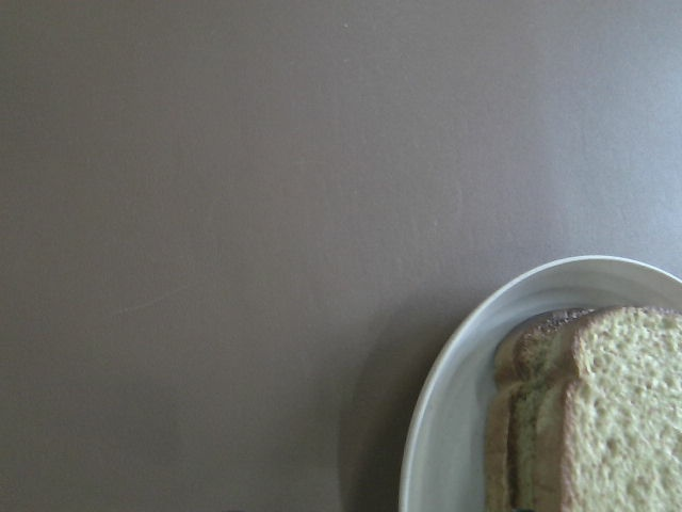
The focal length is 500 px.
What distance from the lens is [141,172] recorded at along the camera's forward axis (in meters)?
0.19

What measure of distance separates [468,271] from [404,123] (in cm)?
7.4

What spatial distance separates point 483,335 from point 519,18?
0.17 m

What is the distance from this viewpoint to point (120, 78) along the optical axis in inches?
7.61

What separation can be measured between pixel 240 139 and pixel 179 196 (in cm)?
3.5

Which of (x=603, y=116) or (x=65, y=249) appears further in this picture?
(x=603, y=116)

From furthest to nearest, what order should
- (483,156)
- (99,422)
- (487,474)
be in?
1. (483,156)
2. (487,474)
3. (99,422)

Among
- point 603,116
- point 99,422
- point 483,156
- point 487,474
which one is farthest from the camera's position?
point 603,116

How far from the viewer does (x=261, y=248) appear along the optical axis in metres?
0.20

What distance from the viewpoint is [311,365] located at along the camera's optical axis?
0.20 m

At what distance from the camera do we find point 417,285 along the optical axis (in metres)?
0.22

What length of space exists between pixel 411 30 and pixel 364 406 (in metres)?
0.17

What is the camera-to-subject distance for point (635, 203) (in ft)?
0.86

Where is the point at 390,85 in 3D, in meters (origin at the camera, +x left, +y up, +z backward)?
(-0.023, 0.080, -0.230)

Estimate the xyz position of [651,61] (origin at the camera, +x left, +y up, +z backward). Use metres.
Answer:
(-0.179, 0.114, -0.284)

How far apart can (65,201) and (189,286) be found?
54mm

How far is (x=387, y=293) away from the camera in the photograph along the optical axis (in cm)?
21.1

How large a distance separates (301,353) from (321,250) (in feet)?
0.14

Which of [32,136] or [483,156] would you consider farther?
[483,156]

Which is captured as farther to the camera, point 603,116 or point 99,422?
point 603,116

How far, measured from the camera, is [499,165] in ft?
0.79

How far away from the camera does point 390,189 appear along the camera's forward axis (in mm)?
220

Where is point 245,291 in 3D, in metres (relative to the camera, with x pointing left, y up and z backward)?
(0.037, -0.013, -0.194)
